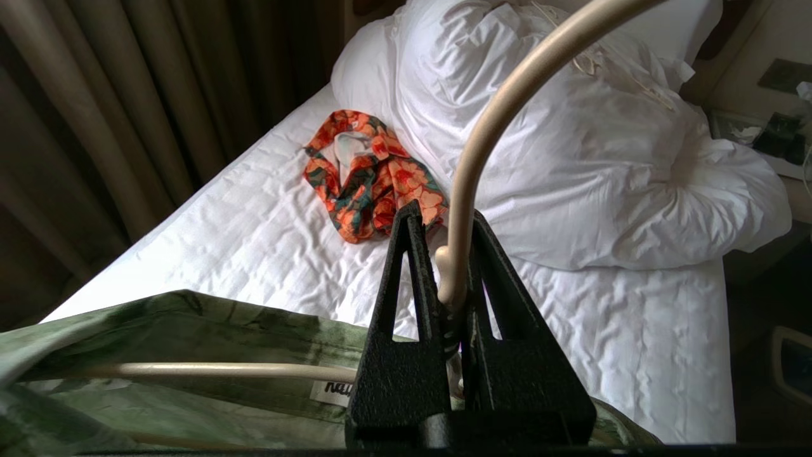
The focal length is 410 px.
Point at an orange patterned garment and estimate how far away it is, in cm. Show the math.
Position in the image: (373, 177)
Opposite edges: (325, 208), (409, 153)
Size in the image = √((409 - 325)² + (208 - 153)²) = 100 px
Real size ≈ 22.7 cm
Depth = focal length × real size / size in the image = 410 × 22.7 / 100 = 93.1 cm
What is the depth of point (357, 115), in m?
1.008
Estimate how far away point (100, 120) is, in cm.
124.7
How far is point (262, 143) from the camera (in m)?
1.093
